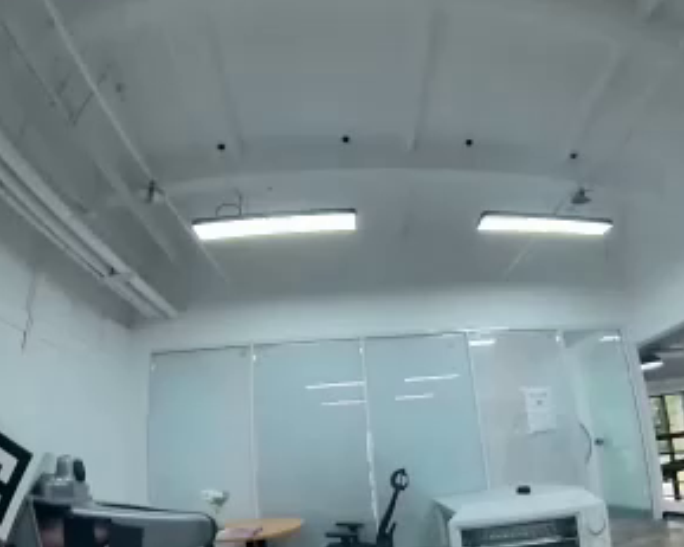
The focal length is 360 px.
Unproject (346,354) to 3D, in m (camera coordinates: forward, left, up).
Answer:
(3.455, -0.033, -0.777)

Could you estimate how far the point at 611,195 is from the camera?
3154mm

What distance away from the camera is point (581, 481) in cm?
262.8

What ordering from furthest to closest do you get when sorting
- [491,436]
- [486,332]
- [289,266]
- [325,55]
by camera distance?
1. [289,266]
2. [486,332]
3. [491,436]
4. [325,55]

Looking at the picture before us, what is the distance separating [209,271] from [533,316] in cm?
361.3

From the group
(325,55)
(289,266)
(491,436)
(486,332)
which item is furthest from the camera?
(289,266)

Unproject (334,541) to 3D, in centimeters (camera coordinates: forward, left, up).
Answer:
(257.7, 16.9, -229.8)

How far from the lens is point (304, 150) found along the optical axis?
10.853 ft

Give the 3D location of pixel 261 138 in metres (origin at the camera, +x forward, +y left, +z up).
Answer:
(3.198, 0.706, 1.168)

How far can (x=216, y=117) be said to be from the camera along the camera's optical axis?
3.005 meters

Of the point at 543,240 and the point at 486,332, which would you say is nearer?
the point at 486,332

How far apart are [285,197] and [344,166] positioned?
0.718 meters

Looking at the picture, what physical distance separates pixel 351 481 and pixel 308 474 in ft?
1.303

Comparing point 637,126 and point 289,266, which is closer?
point 637,126

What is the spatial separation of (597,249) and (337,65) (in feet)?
12.245

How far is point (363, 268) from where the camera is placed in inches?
154.46

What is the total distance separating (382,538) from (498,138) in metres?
3.590

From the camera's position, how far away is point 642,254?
10.945ft

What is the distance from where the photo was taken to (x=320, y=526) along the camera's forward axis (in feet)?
8.731

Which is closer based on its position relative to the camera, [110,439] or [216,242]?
[110,439]

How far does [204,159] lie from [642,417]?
5.253 metres

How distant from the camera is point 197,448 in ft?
10.127

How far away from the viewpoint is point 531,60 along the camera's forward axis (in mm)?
2434
